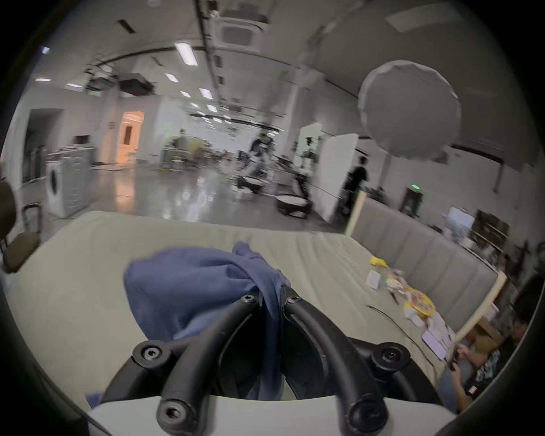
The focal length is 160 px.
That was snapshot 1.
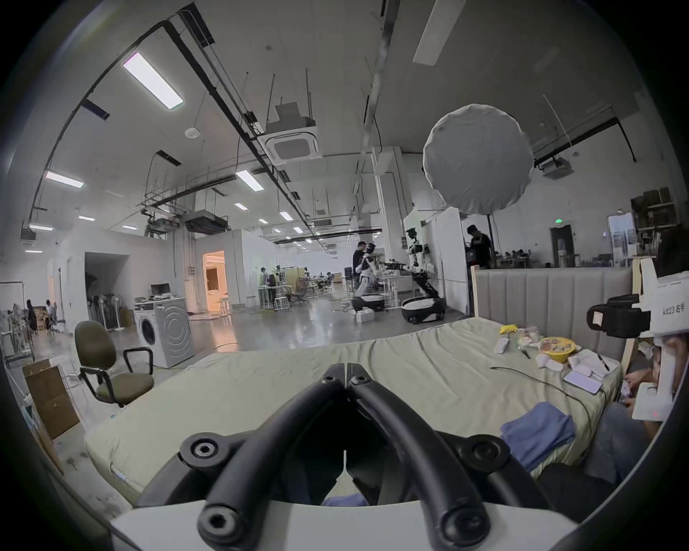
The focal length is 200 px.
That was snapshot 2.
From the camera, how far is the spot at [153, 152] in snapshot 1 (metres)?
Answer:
4.99 meters
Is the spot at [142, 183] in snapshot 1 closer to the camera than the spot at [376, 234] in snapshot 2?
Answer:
yes
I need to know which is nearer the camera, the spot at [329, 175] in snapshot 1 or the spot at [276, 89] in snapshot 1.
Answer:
the spot at [329, 175] in snapshot 1
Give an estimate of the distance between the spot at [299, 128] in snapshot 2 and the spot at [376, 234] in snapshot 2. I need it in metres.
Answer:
5.68 meters
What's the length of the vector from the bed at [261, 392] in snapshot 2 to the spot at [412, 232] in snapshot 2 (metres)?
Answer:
3.12 meters
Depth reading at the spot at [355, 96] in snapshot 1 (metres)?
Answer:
5.56 meters
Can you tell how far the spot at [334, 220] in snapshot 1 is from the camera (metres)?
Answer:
3.02 meters
